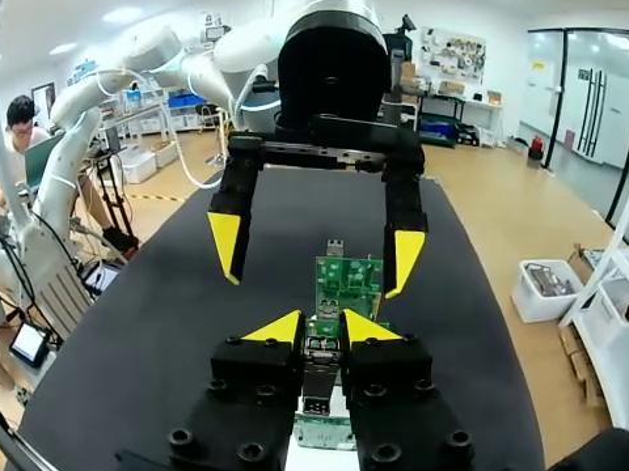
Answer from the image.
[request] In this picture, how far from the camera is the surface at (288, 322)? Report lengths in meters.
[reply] 0.10 m
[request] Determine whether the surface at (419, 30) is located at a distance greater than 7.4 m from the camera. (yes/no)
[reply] no
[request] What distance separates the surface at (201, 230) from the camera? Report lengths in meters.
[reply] 0.57 m
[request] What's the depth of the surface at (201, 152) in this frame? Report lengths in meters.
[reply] 3.40 m
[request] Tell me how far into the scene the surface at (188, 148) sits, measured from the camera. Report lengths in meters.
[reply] 3.61 m
